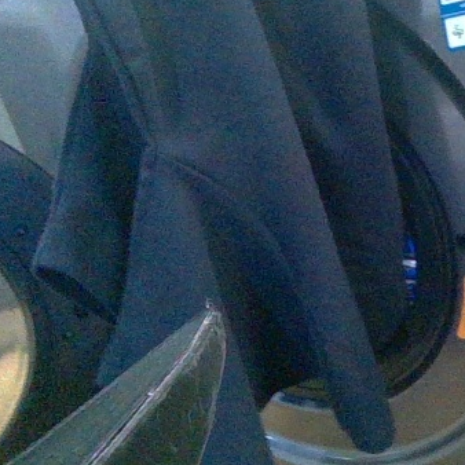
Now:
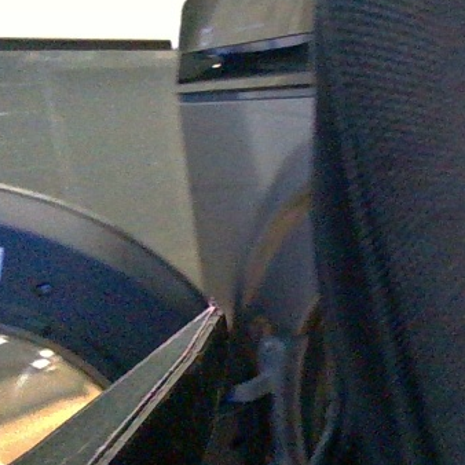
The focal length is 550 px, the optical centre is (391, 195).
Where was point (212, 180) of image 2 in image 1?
[10, 68]
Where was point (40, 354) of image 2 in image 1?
out of view
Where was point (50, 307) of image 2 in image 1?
out of view
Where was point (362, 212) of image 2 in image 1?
moved
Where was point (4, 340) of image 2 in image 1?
out of view
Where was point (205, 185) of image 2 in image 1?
[4, 74]
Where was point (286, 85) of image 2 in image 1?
out of view
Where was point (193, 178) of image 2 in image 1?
out of view
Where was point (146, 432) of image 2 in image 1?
on the gripper
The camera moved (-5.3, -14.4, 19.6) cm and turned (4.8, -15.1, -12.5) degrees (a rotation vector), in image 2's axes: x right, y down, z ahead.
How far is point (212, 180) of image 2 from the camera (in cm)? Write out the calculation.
In image 1: (10, 68)
Lens distortion: too large to triangulate
Estimated depth ≈ 51.1 cm
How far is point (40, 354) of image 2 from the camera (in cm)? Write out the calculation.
In image 1: out of view, so can't triangulate
Estimated depth ≈ 41.4 cm
